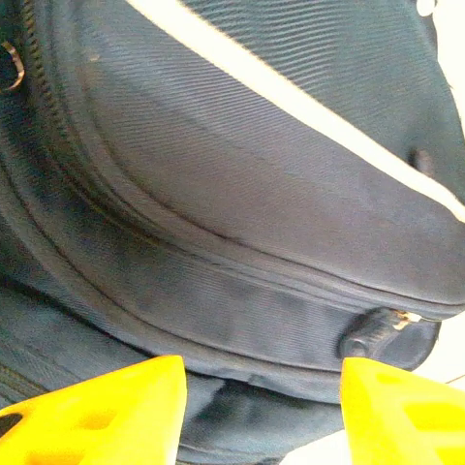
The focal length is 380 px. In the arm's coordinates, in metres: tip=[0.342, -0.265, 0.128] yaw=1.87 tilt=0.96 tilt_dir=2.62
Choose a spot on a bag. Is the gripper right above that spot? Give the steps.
Bag: pixel (225, 184)
Where the gripper would land: (184, 356)
Offset right in the picture ≈ 0.000 m
Offset up in the picture ≈ 0.050 m
Picture right, in the arm's axes = (cos(yaw), sin(yaw)) = (cos(1.87), sin(1.87)) = (-0.295, 0.956)
Picture up, in the arm's axes = (-sin(yaw), cos(yaw)) = (-0.956, -0.295)
Move = offset right × picture right + offset up × picture up = 0.000 × (-0.295, 0.956) + 0.050 × (-0.956, -0.295) = (-0.048, -0.015) m
Goal = tip + move = (0.342, -0.265) + (-0.048, -0.015) = (0.294, -0.280) m
Distance to move = √((-0.048)² + (-0.015)²) = 0.050 m
Lined up (within 0.02 m)? 0.050 ≥ 0.02, so no
